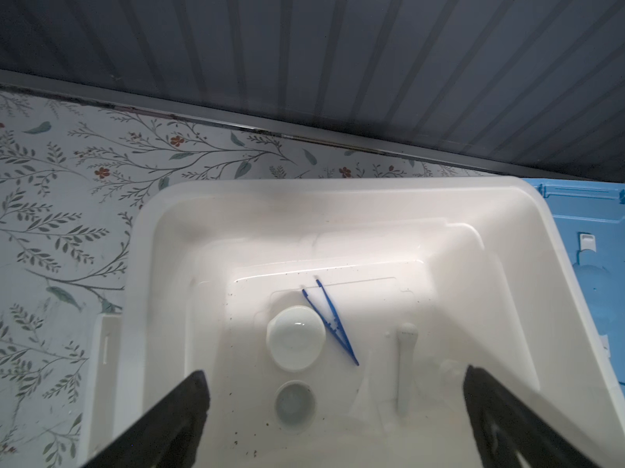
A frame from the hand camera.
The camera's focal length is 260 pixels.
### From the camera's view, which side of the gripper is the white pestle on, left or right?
right

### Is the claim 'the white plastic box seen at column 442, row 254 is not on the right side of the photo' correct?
no

